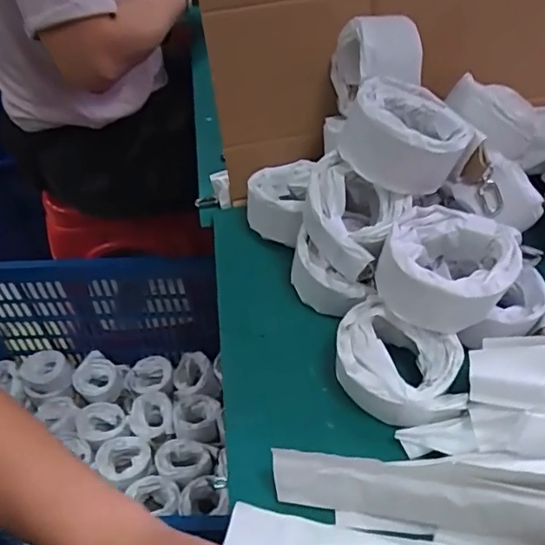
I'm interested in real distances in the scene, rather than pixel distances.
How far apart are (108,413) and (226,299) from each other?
27.96 inches

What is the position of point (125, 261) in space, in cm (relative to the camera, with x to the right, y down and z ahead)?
(-28.3, -2.1, 104.6)

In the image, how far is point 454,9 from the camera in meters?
0.590

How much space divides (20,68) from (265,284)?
628 mm

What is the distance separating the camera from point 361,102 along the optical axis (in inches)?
17.75

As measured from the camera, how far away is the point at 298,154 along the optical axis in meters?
0.615

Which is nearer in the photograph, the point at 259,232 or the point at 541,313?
the point at 541,313

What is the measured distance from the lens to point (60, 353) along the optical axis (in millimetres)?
1246

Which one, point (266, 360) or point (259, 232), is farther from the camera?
point (259, 232)

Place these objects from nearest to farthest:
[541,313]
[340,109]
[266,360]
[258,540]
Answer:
[258,540]
[541,313]
[266,360]
[340,109]

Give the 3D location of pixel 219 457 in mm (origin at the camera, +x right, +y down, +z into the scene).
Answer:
(-106, 370, 1085)

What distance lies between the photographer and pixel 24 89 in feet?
2.966

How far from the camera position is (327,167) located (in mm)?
481

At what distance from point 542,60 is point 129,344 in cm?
100.0

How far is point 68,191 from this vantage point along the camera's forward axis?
1.179 metres

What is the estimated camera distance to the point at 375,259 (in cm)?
44.5

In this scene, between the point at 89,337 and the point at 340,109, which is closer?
the point at 340,109

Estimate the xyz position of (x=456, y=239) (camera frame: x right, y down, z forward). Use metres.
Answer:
(0.149, -0.026, 0.440)

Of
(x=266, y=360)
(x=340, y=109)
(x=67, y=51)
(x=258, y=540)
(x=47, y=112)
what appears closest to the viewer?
(x=258, y=540)

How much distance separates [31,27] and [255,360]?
0.609 m

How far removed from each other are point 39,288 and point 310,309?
78.1cm

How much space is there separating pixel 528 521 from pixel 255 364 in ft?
0.813

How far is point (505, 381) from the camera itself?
36.8cm
